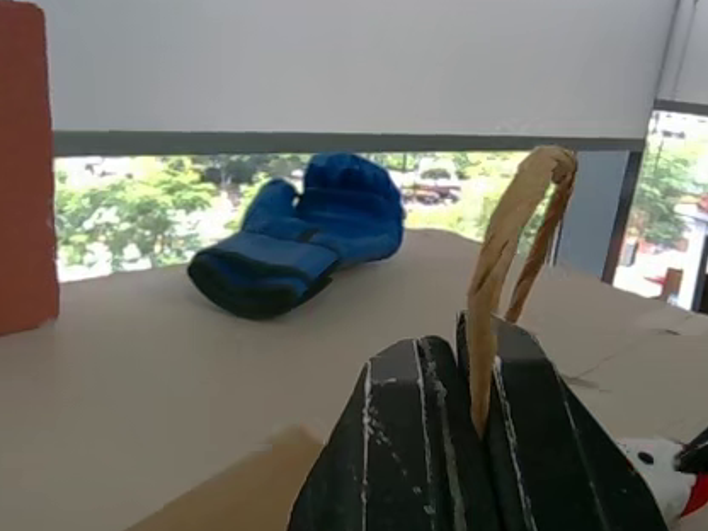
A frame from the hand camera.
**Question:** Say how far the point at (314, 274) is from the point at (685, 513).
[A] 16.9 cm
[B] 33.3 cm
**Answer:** [B]

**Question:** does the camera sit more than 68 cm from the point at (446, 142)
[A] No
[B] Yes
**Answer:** [B]

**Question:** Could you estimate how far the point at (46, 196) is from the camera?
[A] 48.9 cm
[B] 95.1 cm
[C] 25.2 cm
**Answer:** [A]

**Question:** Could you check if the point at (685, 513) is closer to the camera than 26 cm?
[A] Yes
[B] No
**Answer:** [B]

